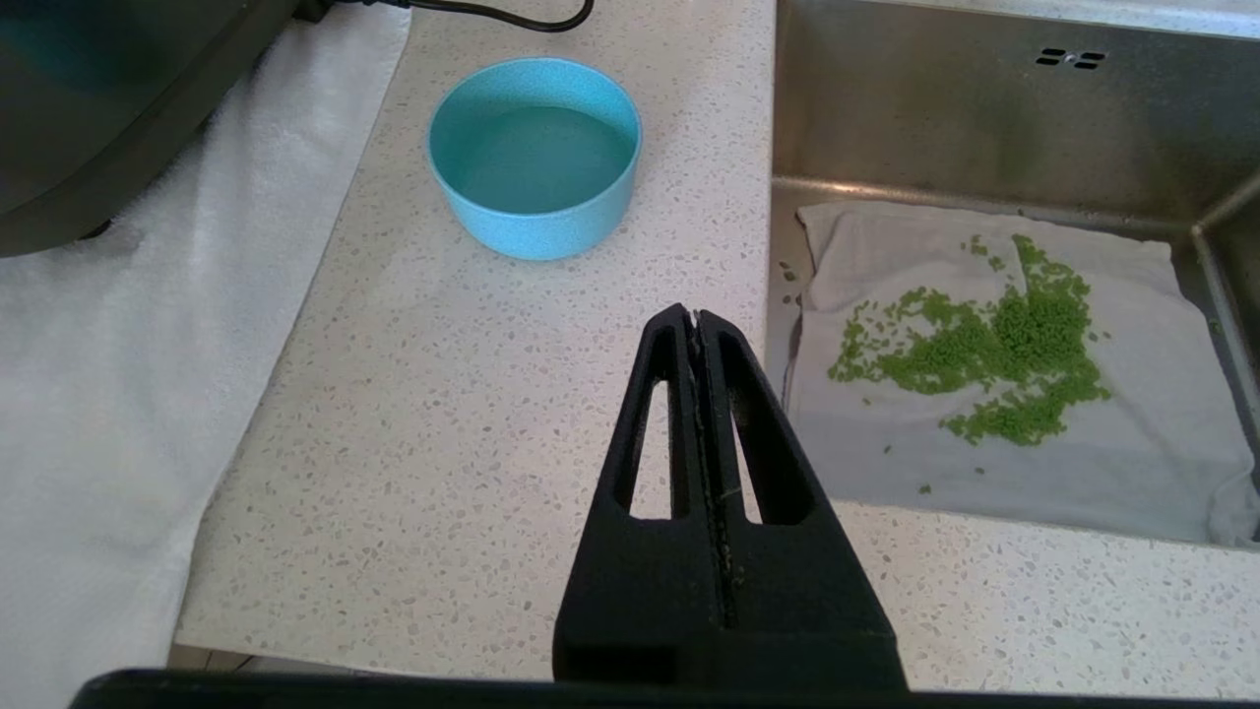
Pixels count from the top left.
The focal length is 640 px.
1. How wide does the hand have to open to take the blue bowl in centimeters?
11.5 cm
